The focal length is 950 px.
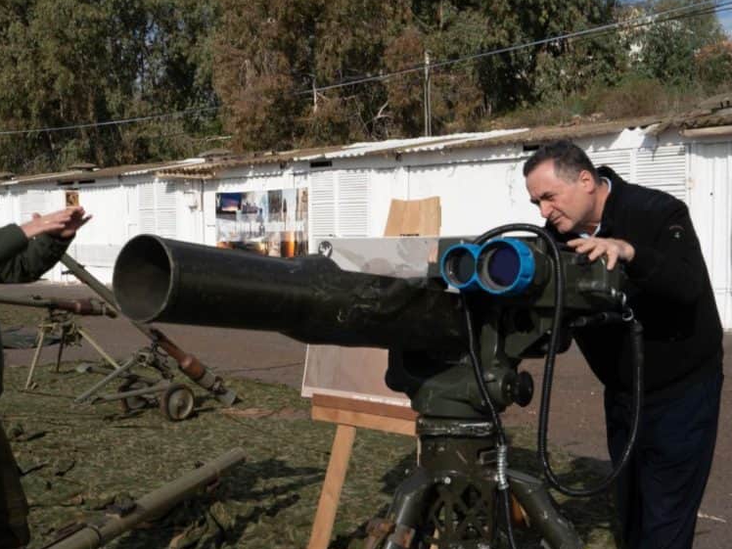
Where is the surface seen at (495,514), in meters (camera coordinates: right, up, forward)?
(0.36, -0.66, 2.62)

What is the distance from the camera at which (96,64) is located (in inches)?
1607

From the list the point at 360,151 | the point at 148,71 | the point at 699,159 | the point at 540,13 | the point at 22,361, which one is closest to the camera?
the point at 22,361

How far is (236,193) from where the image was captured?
2378 cm

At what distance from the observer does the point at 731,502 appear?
5.93 m

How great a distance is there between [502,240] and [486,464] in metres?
0.66

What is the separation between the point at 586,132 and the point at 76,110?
1195 inches

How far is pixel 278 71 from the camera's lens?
109ft

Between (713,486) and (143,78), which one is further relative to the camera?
(143,78)

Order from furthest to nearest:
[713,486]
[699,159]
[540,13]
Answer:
[540,13] > [699,159] > [713,486]

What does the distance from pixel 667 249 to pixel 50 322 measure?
8.50m

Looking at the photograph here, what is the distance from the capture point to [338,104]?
32835 millimetres

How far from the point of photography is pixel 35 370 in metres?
11.4

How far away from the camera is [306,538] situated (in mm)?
5063

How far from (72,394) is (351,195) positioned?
11.5 m

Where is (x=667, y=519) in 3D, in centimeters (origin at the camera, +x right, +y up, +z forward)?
(103, -83, 324)

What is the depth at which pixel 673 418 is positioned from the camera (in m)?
3.24

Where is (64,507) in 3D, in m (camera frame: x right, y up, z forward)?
(-1.83, -1.41, 5.73)

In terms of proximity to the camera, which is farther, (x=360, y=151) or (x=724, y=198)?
(x=360, y=151)

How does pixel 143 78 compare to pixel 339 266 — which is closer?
pixel 339 266

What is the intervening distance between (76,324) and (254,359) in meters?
2.94

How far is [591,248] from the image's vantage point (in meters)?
2.48

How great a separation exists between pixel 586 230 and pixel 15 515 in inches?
100
